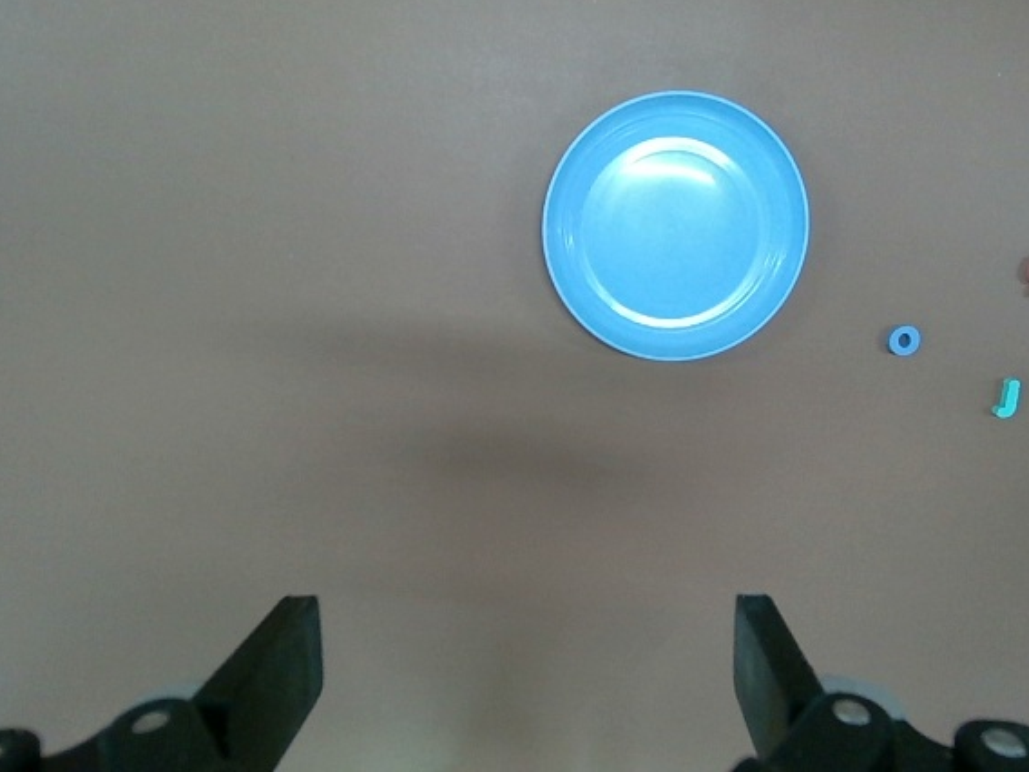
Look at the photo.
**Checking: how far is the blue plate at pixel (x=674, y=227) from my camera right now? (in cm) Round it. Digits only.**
53

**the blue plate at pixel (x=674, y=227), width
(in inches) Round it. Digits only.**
8

